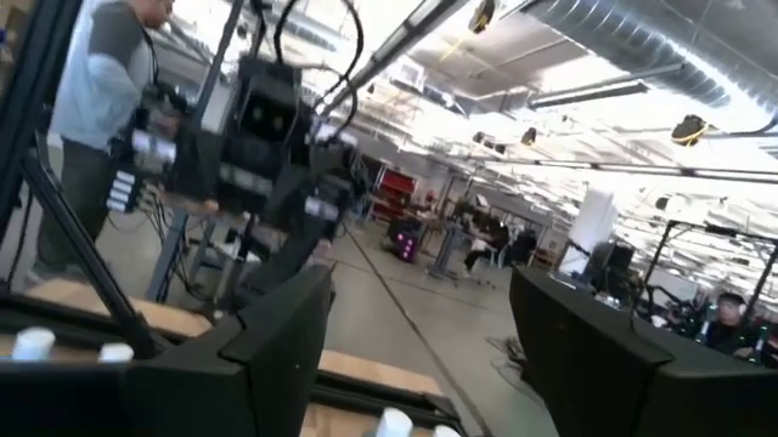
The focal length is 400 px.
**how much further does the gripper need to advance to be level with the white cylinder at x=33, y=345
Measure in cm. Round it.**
21 cm

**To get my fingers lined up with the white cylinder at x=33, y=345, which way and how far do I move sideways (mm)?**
left by 345 mm

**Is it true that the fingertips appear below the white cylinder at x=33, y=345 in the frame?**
no

